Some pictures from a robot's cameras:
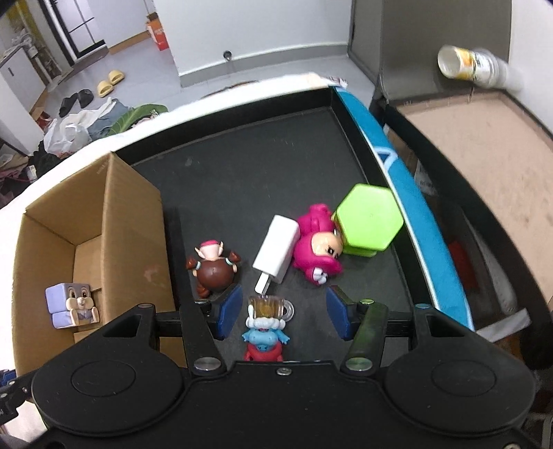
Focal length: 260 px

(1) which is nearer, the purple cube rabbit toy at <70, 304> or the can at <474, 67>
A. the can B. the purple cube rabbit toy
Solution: B. the purple cube rabbit toy
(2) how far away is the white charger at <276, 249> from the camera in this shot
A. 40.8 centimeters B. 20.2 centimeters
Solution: B. 20.2 centimeters
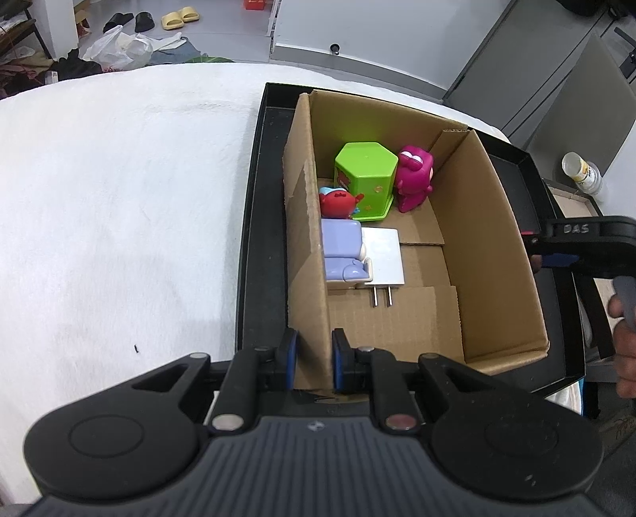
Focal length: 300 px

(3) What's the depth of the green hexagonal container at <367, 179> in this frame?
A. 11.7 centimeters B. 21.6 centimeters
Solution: B. 21.6 centimeters
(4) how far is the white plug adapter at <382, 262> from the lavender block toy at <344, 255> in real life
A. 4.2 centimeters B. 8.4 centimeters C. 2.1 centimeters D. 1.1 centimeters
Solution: A. 4.2 centimeters
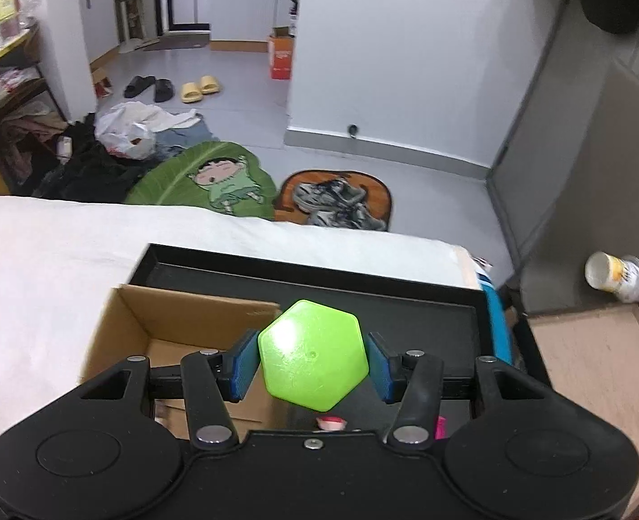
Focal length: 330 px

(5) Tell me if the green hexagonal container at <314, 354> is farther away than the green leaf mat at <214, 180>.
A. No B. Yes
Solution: A. No
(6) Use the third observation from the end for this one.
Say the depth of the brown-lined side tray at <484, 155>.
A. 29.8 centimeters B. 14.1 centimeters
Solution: A. 29.8 centimeters
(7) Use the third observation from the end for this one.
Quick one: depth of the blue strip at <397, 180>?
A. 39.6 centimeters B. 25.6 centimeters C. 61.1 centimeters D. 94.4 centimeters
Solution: B. 25.6 centimeters
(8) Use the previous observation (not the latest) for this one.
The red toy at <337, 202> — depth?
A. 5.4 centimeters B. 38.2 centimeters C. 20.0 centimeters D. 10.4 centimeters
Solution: C. 20.0 centimeters
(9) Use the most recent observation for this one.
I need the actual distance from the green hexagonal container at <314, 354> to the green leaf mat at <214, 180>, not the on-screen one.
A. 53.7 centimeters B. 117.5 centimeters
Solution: B. 117.5 centimeters
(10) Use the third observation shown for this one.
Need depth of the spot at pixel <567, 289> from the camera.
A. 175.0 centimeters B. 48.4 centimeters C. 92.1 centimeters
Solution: B. 48.4 centimeters
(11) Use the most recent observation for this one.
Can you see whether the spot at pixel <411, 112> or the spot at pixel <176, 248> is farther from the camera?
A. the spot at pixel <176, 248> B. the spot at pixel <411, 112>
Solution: B. the spot at pixel <411, 112>
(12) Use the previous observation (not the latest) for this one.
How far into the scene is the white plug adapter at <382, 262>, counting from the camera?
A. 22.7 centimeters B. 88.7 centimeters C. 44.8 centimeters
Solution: A. 22.7 centimeters
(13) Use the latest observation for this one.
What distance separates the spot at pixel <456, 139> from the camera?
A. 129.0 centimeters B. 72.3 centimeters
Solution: A. 129.0 centimeters
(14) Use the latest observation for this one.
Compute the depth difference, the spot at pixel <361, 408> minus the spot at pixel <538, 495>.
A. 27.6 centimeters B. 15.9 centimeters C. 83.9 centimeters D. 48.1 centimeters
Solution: A. 27.6 centimeters
